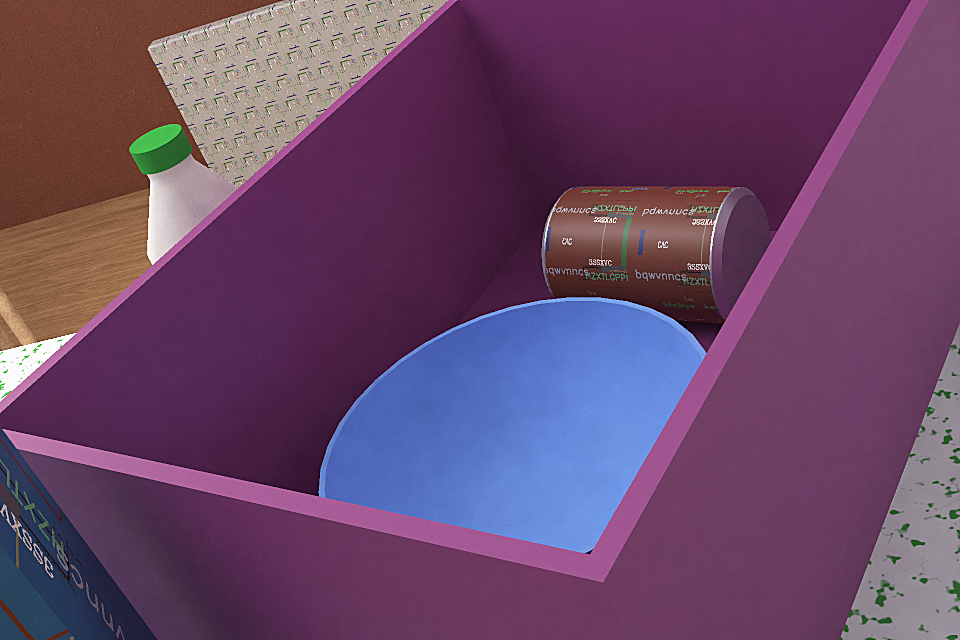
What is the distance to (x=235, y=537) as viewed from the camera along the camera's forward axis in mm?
401

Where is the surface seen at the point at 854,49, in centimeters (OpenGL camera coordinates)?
(19.4, 14.0, -60.1)

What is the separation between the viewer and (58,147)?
3428 millimetres

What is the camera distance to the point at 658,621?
0.33 meters

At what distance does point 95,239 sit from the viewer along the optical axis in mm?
3307

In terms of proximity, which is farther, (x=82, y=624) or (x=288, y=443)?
(x=288, y=443)

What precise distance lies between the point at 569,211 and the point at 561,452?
0.462 feet

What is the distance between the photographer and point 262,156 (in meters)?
2.73

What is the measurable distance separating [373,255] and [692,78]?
20.8cm

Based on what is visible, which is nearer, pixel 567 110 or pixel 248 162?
pixel 567 110

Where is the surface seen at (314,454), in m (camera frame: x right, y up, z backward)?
(-0.090, -0.073, -0.634)

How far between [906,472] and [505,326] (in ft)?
0.69

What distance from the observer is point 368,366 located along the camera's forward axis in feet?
2.19

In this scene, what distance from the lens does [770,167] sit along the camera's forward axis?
67.4 centimetres

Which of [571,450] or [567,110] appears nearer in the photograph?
[571,450]

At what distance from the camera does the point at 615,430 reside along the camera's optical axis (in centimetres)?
59.0

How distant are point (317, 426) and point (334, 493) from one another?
9.0 cm

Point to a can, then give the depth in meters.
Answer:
(656, 247), 0.615 meters
